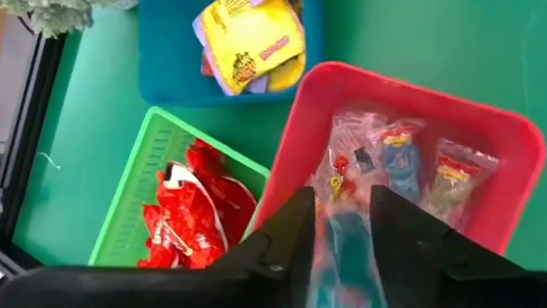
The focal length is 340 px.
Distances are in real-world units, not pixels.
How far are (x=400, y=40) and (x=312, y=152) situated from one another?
0.103 metres

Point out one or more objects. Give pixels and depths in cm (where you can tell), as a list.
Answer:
- clear-wrapped candy (340, 264)
- red bin (513, 162): 17.0 cm
- green bin (189, 218): 21.5 cm
- blue bin (250, 43): 24.7 cm

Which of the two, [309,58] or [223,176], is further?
[223,176]

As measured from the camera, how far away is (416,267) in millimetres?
65

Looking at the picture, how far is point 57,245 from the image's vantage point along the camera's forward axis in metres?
0.381

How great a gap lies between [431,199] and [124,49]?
0.312 m

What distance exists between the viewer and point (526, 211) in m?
0.201

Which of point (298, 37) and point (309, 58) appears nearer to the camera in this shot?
point (309, 58)

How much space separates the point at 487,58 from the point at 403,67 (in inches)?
2.12

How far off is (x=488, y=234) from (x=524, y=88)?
3.98 inches

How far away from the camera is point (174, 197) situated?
0.719ft

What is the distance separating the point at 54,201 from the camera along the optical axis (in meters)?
0.383

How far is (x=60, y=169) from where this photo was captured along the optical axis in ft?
1.244

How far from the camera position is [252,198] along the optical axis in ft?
0.826

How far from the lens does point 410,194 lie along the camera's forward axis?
21.5 cm

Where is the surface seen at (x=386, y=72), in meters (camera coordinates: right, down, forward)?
(0.083, -0.060, 0.237)

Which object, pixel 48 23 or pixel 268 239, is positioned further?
pixel 48 23

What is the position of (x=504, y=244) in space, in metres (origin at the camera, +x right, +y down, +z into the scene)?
(0.107, 0.042, 0.148)
